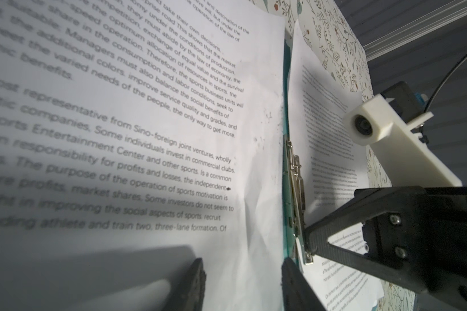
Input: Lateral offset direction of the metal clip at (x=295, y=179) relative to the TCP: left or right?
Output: My answer: right.
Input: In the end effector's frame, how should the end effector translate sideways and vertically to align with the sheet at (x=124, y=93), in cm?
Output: You'd move 5.2 cm to the left and 7.4 cm up.
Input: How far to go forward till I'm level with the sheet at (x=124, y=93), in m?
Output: Roughly 0.029 m.
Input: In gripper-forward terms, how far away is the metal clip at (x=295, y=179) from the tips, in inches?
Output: About 3.4 in along the axis.
